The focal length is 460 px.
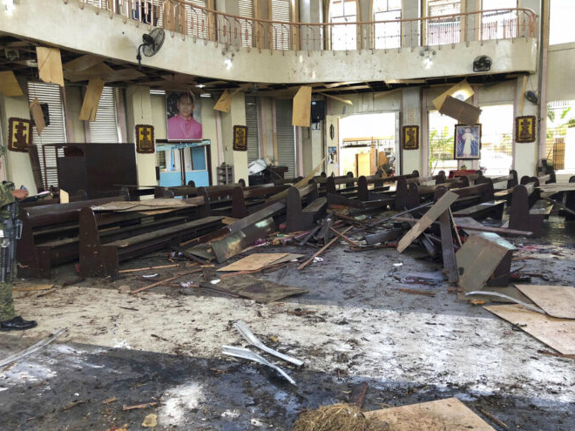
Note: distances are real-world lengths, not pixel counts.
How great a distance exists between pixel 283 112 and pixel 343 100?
235 centimetres

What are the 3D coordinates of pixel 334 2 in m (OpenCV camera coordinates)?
(1.73, -7.78, 16.68)

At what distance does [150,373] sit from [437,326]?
7.97 ft

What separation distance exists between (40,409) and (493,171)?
16.5 meters

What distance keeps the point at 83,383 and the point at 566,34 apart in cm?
1670

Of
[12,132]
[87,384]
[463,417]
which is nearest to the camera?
[463,417]

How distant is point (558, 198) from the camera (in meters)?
11.8

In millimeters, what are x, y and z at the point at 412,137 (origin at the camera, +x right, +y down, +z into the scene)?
(4512, -2829, 16517)

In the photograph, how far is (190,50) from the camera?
1229 cm

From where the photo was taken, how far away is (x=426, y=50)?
1424 cm

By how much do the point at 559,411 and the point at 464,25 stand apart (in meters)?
15.4

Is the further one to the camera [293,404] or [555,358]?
[555,358]

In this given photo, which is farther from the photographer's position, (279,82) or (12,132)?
(279,82)

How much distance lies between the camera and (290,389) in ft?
9.83

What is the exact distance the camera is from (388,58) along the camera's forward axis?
14.4m

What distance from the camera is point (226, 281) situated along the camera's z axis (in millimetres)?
5638

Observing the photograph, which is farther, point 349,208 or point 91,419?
point 349,208

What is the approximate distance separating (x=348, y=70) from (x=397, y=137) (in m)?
3.69

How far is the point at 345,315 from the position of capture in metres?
4.37

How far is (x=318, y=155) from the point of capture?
1760cm

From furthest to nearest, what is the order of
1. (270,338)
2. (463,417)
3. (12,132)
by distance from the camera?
1. (12,132)
2. (270,338)
3. (463,417)

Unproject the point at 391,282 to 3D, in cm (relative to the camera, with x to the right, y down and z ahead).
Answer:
(124, 80, 547)

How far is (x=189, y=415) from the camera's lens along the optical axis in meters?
2.72
